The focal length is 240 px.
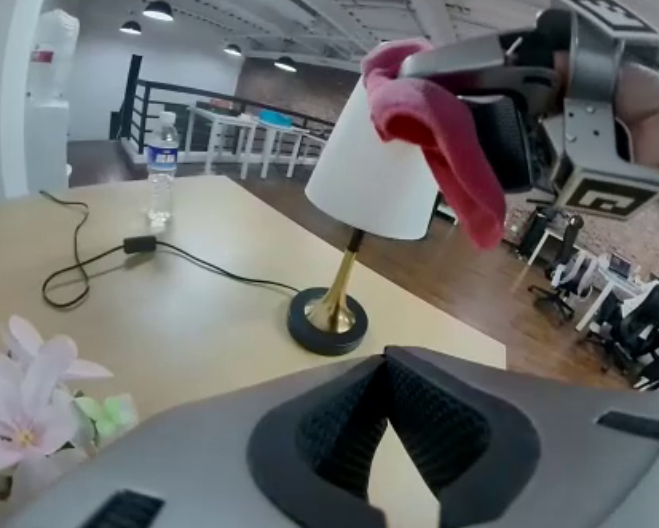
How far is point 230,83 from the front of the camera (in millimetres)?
4586

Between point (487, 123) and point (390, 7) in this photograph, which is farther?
point (390, 7)

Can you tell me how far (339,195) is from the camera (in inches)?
8.52

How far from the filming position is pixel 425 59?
115 millimetres

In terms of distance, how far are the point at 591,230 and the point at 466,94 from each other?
5252 millimetres

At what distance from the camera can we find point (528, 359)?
1502 millimetres

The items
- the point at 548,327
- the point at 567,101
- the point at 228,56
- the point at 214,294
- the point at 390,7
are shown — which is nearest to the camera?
the point at 567,101

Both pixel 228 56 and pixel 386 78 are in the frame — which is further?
pixel 228 56

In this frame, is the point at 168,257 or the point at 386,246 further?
the point at 386,246

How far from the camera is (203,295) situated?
382mm

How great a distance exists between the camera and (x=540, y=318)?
205.0cm

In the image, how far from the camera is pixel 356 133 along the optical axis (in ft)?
0.650

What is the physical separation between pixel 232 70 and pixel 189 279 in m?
6.292

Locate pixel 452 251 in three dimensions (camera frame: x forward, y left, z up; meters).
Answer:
(3.092, -1.721, 0.151)

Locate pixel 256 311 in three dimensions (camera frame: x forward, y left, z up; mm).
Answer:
(386, 116, -76)

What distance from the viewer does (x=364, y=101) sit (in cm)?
19.0

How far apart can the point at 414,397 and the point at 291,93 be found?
19.230ft

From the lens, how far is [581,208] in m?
0.098

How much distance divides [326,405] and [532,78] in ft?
0.631

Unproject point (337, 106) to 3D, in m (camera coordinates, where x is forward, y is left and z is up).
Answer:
(4.397, -0.049, 3.278)

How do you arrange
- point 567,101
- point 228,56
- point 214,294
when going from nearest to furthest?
point 567,101, point 214,294, point 228,56

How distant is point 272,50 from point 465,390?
6.477 meters

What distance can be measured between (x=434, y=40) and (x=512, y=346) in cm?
398.1
